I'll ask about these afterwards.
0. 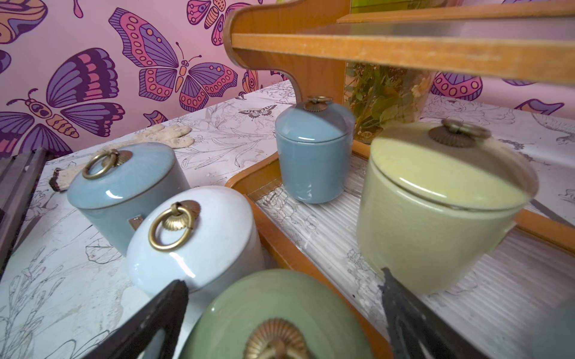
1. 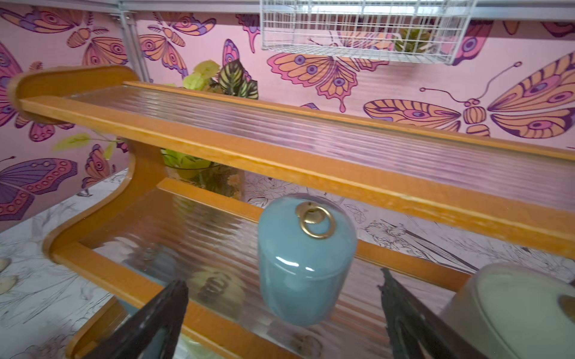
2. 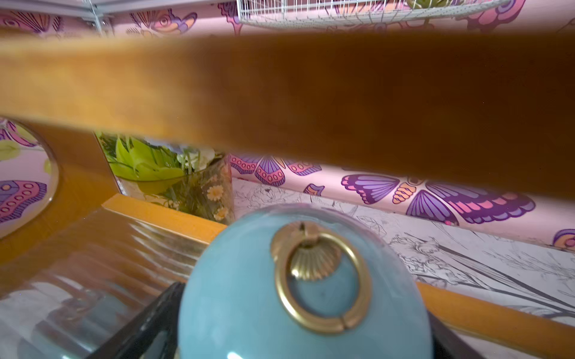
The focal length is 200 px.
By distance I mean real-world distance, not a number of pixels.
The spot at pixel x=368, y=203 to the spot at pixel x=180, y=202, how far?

approx. 41.2 centimetres

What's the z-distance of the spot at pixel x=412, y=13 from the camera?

approx. 30.5 centimetres

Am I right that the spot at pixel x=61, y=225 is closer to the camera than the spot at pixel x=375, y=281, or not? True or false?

false

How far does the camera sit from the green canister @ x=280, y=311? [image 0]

approx. 8.1 centimetres

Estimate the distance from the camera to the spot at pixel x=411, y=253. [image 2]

approx. 35.8 centimetres

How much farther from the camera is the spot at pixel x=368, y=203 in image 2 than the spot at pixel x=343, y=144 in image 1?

35.6 centimetres

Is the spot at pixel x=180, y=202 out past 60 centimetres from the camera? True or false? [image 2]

false

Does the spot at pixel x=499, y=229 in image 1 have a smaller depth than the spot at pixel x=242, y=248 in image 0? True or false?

true

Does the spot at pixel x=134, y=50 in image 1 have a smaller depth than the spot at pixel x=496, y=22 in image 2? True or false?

false

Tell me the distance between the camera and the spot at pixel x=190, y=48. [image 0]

approx. 51.9 centimetres

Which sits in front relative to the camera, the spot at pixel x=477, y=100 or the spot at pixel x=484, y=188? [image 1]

the spot at pixel x=484, y=188

